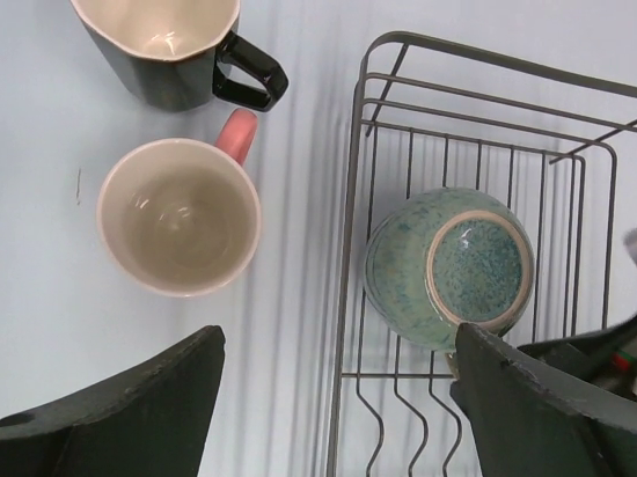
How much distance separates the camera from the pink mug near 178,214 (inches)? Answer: 12.6 in.
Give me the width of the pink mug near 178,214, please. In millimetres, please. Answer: 80 mm.
